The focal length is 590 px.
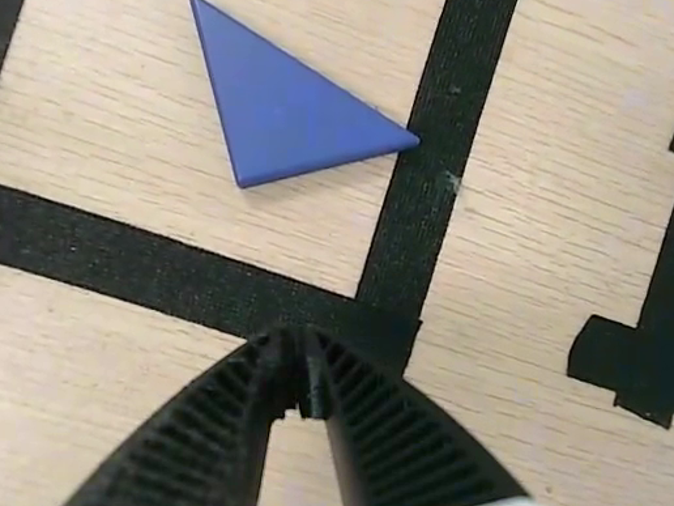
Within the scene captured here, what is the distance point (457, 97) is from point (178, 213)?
80 millimetres

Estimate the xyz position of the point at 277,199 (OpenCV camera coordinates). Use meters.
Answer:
(-0.015, -0.014, 0.155)

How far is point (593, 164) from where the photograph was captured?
0.165 meters

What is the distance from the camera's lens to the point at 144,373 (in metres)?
0.151

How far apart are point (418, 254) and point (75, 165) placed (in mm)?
90

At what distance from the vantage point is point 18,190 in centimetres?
14.8

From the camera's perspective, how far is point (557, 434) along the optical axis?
16.3 cm

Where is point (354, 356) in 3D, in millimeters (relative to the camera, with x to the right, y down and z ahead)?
(4, 21, 120)

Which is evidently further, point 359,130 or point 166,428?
point 359,130

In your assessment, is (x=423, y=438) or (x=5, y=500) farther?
(x=5, y=500)

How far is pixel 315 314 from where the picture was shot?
156 mm

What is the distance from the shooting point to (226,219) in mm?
154

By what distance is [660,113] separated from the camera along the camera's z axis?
0.548ft

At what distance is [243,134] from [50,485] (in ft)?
0.328

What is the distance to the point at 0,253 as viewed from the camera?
14.8 centimetres

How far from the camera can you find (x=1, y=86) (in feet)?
0.486

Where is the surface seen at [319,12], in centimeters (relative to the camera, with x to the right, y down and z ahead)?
(-0.5, -6.3, 15.7)

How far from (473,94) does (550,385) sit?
0.269 ft

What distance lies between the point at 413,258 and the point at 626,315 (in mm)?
63

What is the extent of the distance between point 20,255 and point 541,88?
142mm
